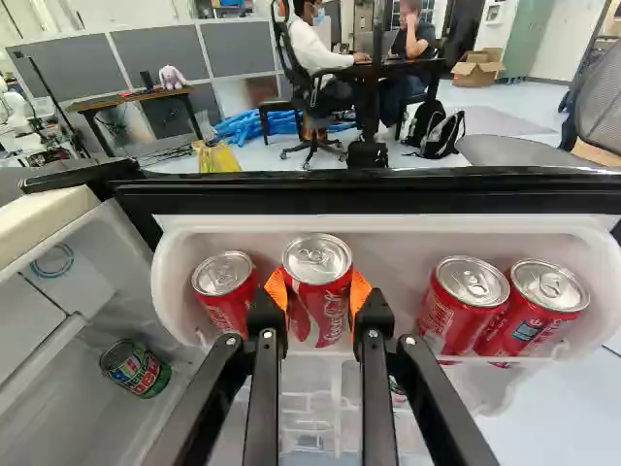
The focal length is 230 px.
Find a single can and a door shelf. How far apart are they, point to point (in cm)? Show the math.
Single can: pixel (225, 290), depth ~ 19.6 cm
Door shelf: pixel (397, 243), depth ~ 20.7 cm
Offset in the image plane ~ 15.4 cm
Depth offset = 20.7 - 19.6 = 1.1 cm
Straight-line distance = sqrt(offset in the image plane**2 + depth offset**2) = sqrt(15.4**2 + 1.1**2) = 15.4 cm
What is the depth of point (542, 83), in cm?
536.4
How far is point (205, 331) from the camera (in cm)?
23.5
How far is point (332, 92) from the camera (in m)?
1.938
